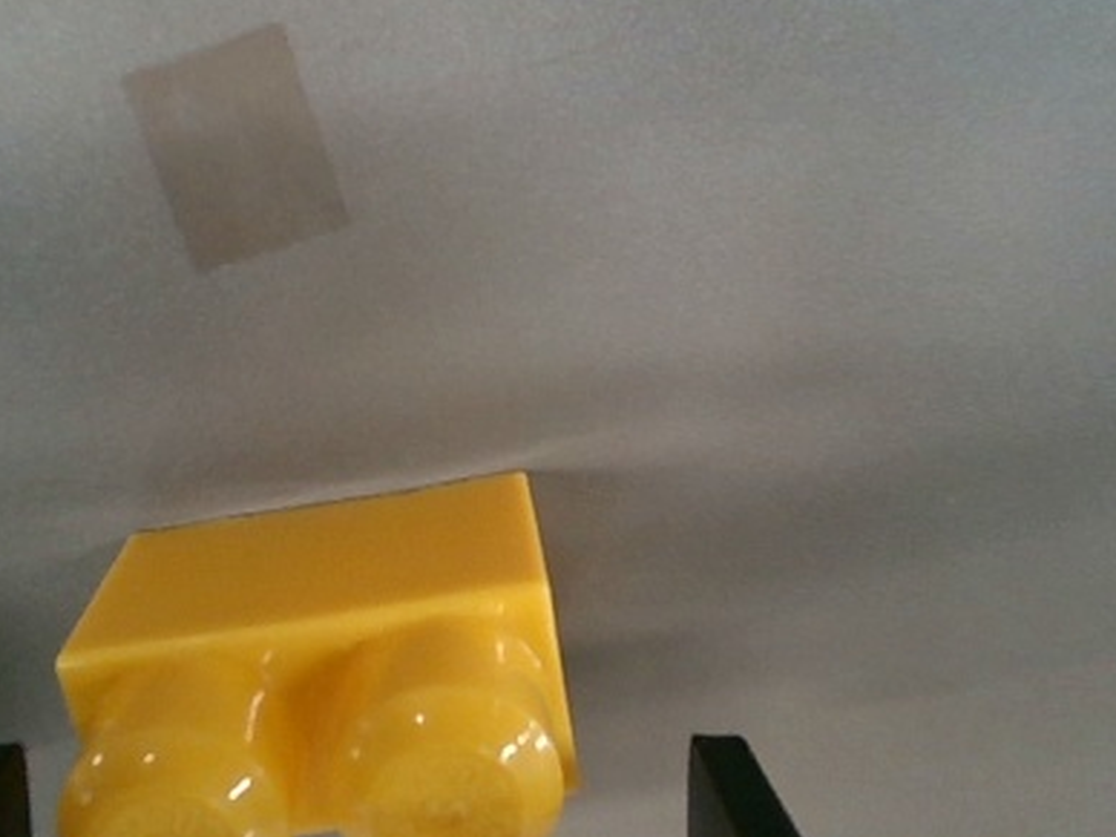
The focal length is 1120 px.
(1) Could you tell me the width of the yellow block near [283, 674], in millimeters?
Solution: 57 mm
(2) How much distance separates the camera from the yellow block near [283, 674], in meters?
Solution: 0.138 m
